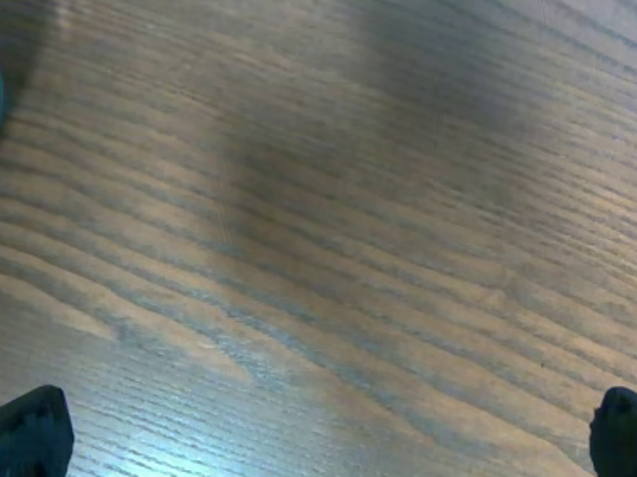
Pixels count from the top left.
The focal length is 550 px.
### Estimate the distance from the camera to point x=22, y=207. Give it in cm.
Approx. 23.2 cm.

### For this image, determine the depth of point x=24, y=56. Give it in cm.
Approx. 24.2 cm.

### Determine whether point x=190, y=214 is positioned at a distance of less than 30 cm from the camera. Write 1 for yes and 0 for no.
1

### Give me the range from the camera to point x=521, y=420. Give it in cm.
Approx. 23.4 cm.

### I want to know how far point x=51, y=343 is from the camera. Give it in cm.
Approx. 22.5 cm.

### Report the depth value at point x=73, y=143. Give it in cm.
Approx. 23.8 cm.

